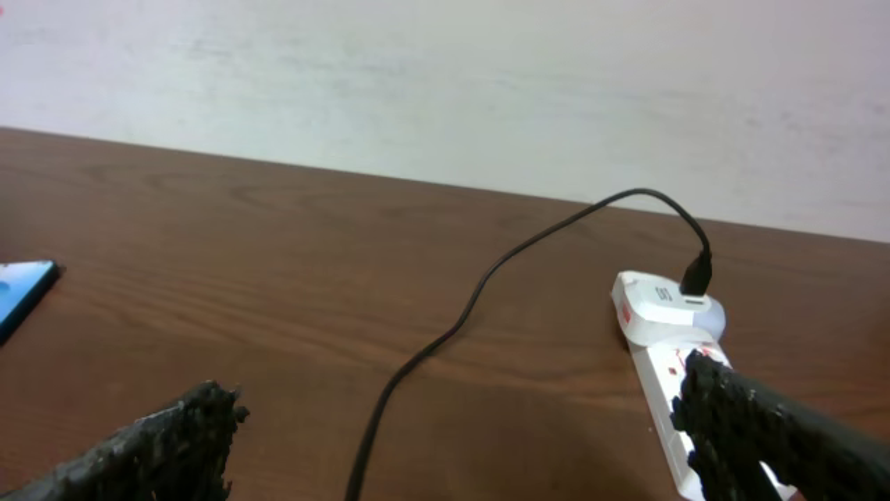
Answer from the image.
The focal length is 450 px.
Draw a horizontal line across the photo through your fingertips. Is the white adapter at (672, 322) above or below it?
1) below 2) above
2
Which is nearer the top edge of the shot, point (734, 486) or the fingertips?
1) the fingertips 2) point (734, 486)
1
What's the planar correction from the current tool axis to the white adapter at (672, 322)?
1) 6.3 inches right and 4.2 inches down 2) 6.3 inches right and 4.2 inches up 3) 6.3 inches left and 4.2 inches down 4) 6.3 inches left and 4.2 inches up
1
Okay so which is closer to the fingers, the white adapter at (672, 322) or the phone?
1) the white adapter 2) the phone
1
